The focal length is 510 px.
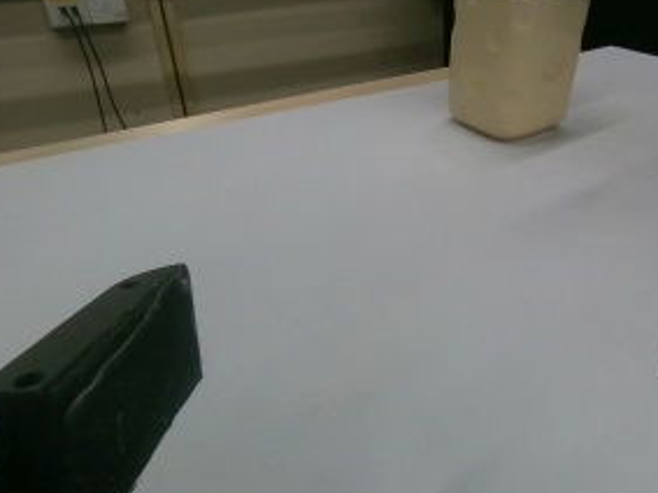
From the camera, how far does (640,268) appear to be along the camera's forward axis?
25.0 cm

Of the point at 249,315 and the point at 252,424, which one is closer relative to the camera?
the point at 252,424

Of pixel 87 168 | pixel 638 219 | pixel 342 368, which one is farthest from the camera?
pixel 87 168

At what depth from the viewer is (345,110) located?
0.47 metres

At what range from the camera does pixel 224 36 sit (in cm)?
150.3

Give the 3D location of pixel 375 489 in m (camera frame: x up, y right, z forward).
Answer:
(-0.080, 0.016, 0.165)

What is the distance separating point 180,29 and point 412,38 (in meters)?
0.82

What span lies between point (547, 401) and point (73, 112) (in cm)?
148.2

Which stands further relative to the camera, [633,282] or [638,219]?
[638,219]

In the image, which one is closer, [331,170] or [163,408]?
[163,408]

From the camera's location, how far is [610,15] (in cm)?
106.8

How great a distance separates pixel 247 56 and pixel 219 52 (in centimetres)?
8.6

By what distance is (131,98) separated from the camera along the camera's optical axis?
4.775 feet

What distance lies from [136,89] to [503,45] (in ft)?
4.28

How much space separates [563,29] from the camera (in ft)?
1.15

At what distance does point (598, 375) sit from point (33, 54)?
4.797ft

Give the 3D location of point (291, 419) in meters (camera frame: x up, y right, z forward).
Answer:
(-0.065, -0.013, 0.191)

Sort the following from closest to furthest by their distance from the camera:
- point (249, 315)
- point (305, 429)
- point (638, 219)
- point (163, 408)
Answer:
point (163, 408) < point (305, 429) < point (249, 315) < point (638, 219)

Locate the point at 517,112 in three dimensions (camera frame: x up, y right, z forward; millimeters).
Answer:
(103, 145, 375)

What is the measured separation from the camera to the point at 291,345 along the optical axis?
0.22 metres

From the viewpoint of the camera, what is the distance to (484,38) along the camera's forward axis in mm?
364

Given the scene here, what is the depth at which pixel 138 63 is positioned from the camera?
1.42 metres

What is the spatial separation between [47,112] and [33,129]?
0.06m
